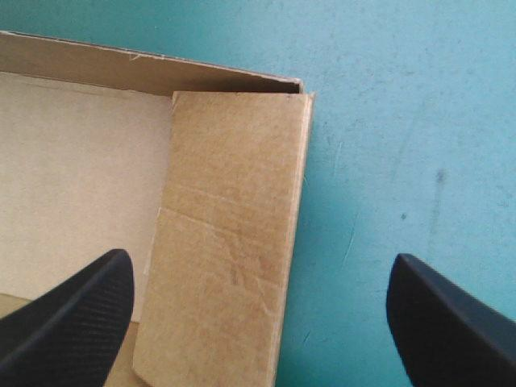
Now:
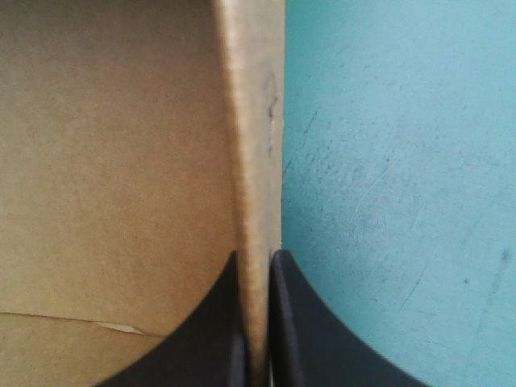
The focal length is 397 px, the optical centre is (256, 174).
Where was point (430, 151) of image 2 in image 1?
[336, 76]
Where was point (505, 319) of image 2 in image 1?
[452, 245]
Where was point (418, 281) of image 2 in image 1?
[354, 231]
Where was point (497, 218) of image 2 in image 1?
[425, 136]
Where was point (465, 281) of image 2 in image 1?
[403, 217]
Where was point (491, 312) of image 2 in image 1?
[436, 241]
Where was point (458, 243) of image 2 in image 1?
[387, 177]
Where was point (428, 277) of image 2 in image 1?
[364, 223]
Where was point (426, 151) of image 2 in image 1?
[331, 77]
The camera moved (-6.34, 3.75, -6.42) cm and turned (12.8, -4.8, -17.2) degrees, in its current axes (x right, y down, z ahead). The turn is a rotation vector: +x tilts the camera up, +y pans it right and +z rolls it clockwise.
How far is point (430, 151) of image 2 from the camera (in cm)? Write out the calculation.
In image 1: (336, 76)
Lens distortion: small
Corrected for the turn = (336, 76) rotated by (-12.8, 4.8, 17.2) degrees = (381, 197)
Disparity in x = 381 - 430 = -49 px
Pixels from centre = 381 - 256 = 125 px
Depth = (focal length * move right - pixels from centre * move ahead) / disparity = (397 * (-6.34) - 125 * (-6.42)) / (-49) = (-2516.98 - (-802.5)) / (-49) = -1714.48 / (-49) = 35.0 cm
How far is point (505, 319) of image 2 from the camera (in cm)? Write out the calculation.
In image 1: (452, 245)
Lens distortion: small
Corrected for the turn = (452, 245) rotated by (-12.8, 4.8, 17.2) degrees = (466, 417)
Disparity in y = 417 - 319 = 98 px
Pixels from centre = 417 - 174 = 243 px
Depth = (focal length * move down - pixels from centre * move ahead) / disparity = (397 * 3.75 - 243 * (-6.42)) / 98 = (1488.75 - (-1560.06)) / 98 = 3048.81 / 98 = 31.1 cm
